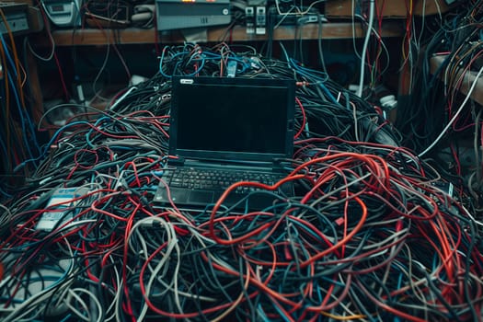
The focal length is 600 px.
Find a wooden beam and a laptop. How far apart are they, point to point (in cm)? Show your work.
Wooden beam: at (212, 34), depth ≈ 250.5 cm
Laptop: at (228, 141), depth ≈ 152.9 cm
Offset in the image plane ≈ 48.6 cm
Depth offset = 250.5 - 152.9 = 97.6 cm
Straight-line distance = √(offset in the image plane² + depth offset²) = √(48.6² + 97.6²) = 109.0 cm
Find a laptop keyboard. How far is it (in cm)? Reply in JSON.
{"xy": [216, 178], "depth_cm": 147.1}
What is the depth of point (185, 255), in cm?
124.6
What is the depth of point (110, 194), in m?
1.393
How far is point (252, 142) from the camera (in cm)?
152.1
